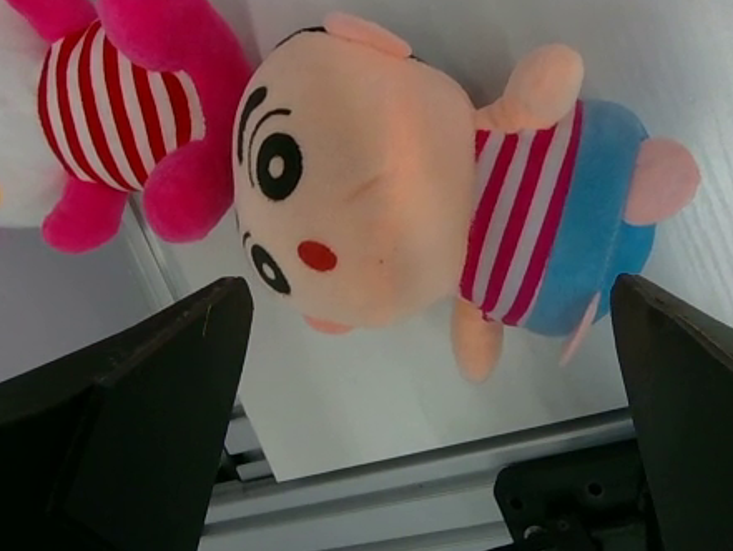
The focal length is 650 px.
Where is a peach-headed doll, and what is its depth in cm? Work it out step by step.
Location: (391, 198)
Edge pixels: (236, 121), (647, 254)
Size in the image = sqrt((647 - 236)^2 + (254 - 121)^2) = 432 px
Real size ≈ 15.1 cm
Distance from the camera = focal length * real size / size in the image = 650 * 15.1 / 432 = 22.7 cm
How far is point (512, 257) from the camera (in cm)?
22.6
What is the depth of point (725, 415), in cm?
9.1
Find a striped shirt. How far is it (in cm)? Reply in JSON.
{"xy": [113, 115], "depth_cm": 27.5}
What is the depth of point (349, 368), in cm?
34.1
